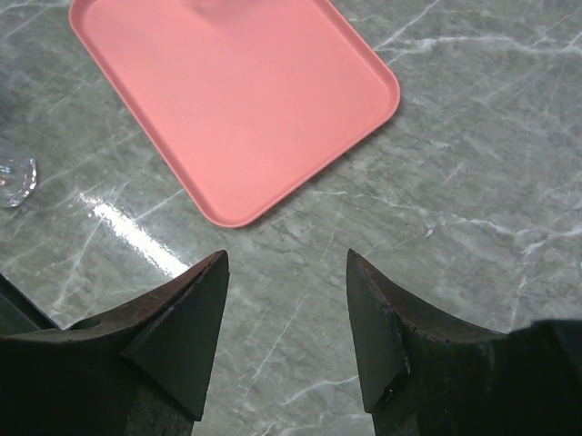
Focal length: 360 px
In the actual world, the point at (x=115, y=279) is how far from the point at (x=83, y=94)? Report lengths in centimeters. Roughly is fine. A straight line from the point at (x=115, y=279) to the point at (x=83, y=94) would be 20 centimeters long.
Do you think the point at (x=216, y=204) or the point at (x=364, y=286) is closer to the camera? In the comparison between the point at (x=216, y=204) and the point at (x=364, y=286), the closer to the camera is the point at (x=364, y=286).
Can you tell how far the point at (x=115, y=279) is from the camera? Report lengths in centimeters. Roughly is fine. From where the picture was taken, the point at (x=115, y=279) is about 34 centimeters away.
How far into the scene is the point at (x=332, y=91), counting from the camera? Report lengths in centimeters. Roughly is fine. Measured from the camera, the point at (x=332, y=91) is 34 centimeters away.
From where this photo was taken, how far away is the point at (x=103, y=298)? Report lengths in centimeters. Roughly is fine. In this image, the depth of the point at (x=103, y=298) is roughly 34 centimeters.
